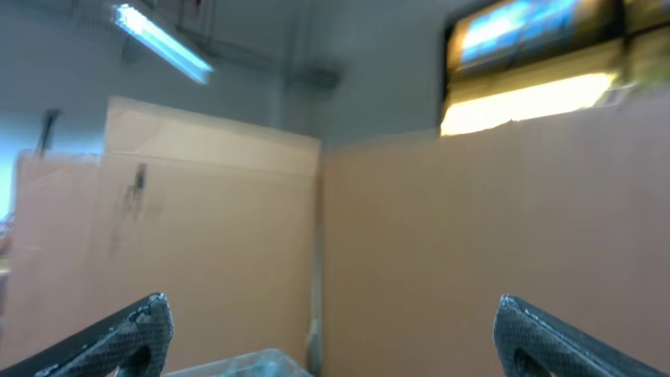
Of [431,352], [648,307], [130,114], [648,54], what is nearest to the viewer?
[648,307]

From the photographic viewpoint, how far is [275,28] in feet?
9.828

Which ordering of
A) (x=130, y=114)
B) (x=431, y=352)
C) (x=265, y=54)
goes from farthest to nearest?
(x=265, y=54)
(x=130, y=114)
(x=431, y=352)

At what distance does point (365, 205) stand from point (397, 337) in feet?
1.078

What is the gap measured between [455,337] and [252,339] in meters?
0.618

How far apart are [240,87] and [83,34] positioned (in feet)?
3.680

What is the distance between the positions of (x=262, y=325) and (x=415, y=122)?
1.660 m

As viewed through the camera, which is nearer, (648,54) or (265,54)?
(648,54)

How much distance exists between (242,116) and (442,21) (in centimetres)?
172.0

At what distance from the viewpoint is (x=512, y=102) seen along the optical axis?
1733 millimetres

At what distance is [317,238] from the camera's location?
1.077 metres

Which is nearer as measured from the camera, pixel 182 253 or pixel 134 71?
pixel 182 253

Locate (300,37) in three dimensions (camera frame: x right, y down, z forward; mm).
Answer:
(-286, -1382, 3123)

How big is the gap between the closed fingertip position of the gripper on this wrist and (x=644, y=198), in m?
0.555

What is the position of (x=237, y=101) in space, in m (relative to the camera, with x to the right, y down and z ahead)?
(-0.807, -0.732, 2.887)

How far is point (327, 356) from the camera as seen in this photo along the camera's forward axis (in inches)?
39.38

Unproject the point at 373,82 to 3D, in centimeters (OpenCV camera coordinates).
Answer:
(31.2, -79.3, 256.7)

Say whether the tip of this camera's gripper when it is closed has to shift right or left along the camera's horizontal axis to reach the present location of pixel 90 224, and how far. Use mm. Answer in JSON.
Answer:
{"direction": "left", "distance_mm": 557}

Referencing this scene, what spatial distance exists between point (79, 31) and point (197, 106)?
0.887 m

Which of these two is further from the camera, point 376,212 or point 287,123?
point 287,123

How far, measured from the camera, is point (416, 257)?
755 mm

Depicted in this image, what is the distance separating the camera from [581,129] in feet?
1.693

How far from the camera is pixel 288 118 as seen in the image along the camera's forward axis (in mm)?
3115

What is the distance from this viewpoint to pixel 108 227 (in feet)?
2.614

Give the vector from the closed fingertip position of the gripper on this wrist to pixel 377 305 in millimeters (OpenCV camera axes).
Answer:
(113, 259, 749)

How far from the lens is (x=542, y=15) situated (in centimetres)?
163.3

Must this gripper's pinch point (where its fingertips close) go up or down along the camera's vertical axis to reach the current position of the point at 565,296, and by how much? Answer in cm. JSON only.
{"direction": "down", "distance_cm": 13.4}
